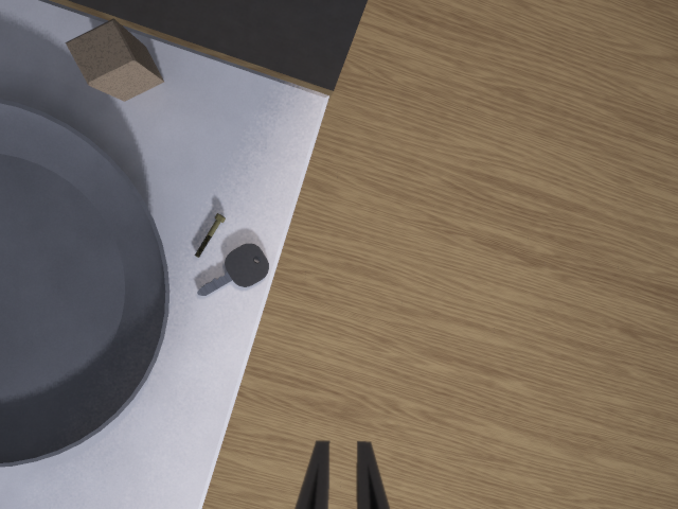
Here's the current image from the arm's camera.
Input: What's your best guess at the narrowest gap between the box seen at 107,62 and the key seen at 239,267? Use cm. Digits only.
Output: 9.2
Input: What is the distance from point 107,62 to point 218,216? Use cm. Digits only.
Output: 9.0
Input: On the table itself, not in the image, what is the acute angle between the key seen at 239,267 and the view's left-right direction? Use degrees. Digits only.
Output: 30
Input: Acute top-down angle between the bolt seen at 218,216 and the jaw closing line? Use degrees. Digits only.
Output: 58
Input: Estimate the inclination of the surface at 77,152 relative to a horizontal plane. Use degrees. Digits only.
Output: 30
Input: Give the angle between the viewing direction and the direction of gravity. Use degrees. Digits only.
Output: 9
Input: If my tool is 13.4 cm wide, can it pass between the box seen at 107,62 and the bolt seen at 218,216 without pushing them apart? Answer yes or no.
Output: No
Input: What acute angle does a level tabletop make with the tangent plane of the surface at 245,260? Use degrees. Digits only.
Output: 0
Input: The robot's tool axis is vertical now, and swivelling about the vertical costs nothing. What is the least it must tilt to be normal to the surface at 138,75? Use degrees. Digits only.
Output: 90
